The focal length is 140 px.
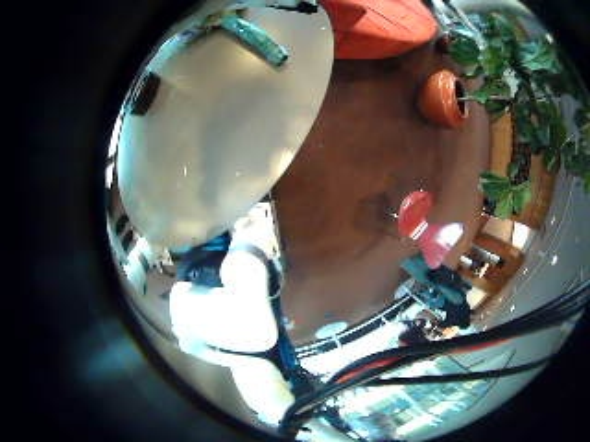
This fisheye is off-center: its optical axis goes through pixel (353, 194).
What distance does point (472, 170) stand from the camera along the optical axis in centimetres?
265.1

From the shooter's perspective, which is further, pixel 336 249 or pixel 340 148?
pixel 336 249

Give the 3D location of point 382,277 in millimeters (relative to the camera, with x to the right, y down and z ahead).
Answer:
(439, 1287, 1933)

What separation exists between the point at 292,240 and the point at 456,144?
278.9 centimetres

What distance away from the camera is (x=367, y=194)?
1377 mm

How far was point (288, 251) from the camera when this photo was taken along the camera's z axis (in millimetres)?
1142

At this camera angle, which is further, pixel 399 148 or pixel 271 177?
pixel 399 148

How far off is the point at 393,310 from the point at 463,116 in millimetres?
3564

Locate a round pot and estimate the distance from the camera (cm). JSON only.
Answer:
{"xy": [443, 96], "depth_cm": 96.8}

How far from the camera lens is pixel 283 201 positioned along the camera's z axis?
101.6 cm

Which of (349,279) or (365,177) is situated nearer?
(365,177)

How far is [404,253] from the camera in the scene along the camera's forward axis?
6.593ft

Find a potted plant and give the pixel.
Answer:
(526, 93)

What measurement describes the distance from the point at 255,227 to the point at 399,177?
146.5cm

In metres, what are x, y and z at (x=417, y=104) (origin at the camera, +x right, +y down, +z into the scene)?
(0.710, -1.019, 1.292)

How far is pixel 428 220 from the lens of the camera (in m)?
2.083

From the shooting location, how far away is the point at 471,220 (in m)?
3.510

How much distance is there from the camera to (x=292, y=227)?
1102mm

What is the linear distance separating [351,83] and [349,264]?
185.8 centimetres
